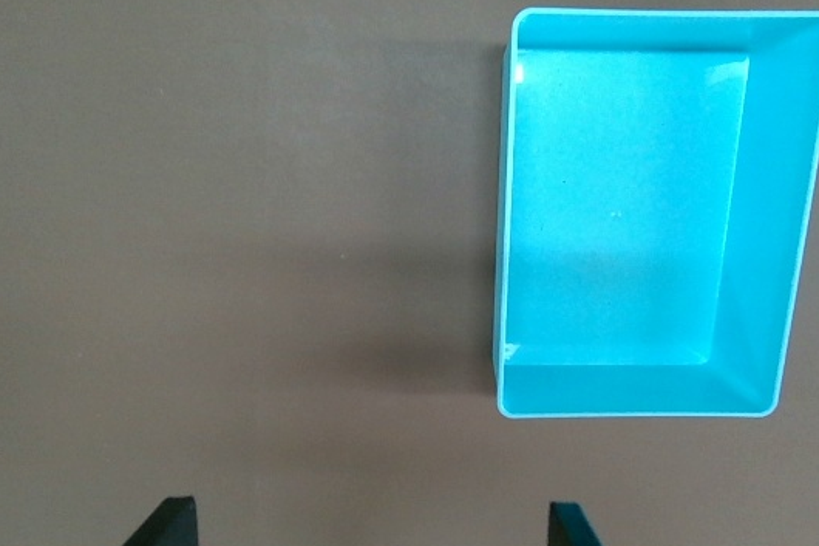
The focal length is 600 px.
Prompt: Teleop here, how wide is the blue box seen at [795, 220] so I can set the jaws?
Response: 245mm.

